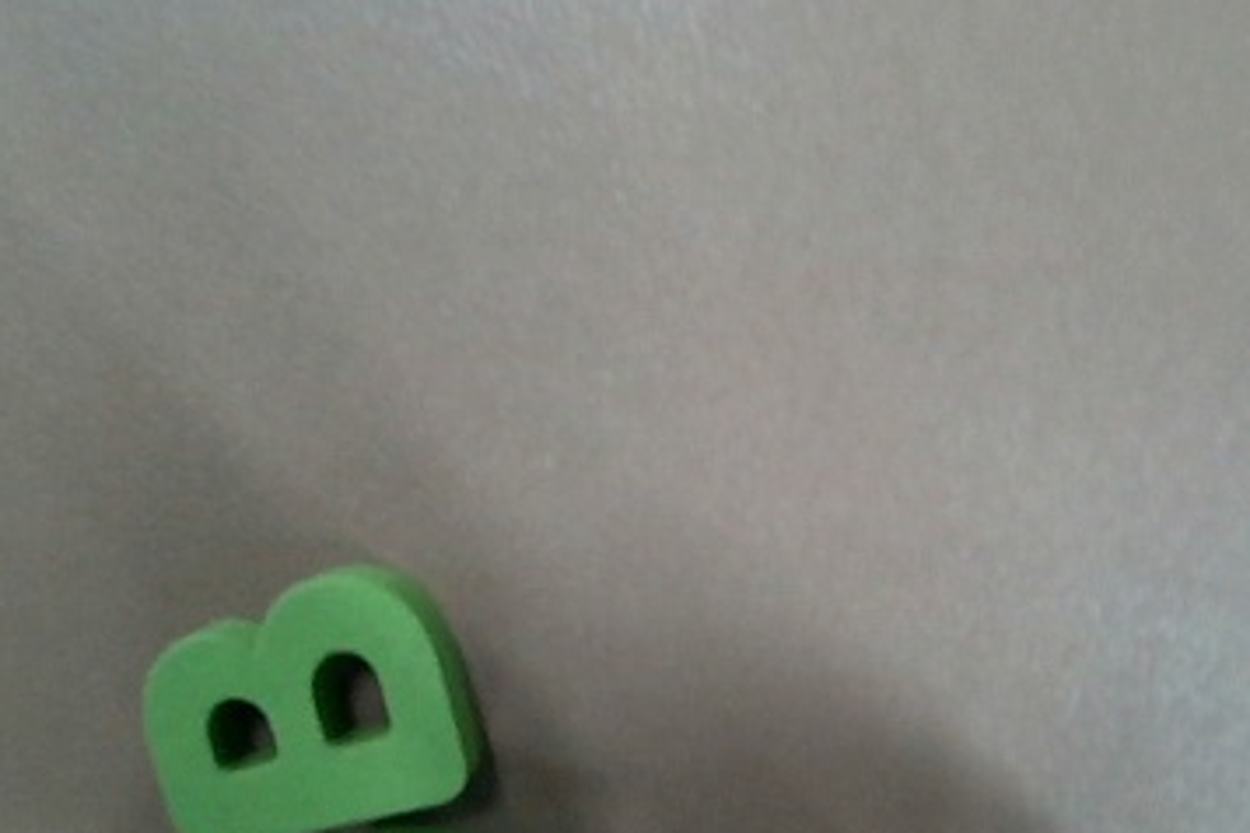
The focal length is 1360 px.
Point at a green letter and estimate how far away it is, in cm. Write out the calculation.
Position in the image: (260, 747)
Edge pixels: (151, 755), (461, 666)
Size in the image = √((461 - 151)² + (755 - 666)²) = 323 px
Actual size ≈ 3.2 cm
Distance = focal length × actual size / size in the image = 1360 × 3.2 / 323 = 13.5 cm
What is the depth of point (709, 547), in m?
0.137
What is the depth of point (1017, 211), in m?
0.130
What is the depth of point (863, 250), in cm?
13.1
